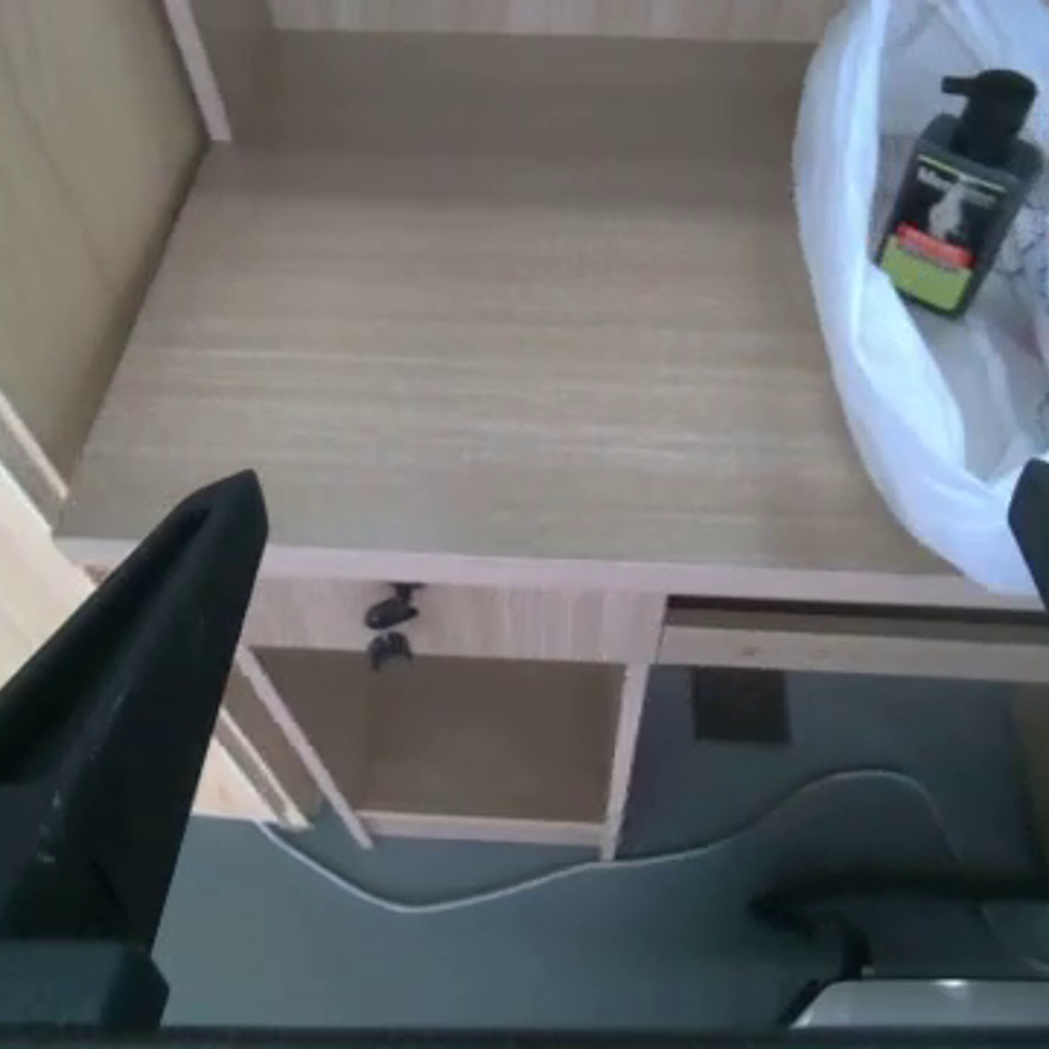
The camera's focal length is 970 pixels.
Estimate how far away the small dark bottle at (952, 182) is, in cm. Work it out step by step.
Real size: about 5.9 cm
Endpoints: (910, 164), (1015, 209)
Size in the image = sqrt((1015 - 910)^2 + (209 - 164)^2) = 114 px
Depth = focal length * real size / size in the image = 970 * 5.9 / 114 = 50.2 cm
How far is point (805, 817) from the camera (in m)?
1.124
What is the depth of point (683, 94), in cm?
69.6
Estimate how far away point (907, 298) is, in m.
0.581
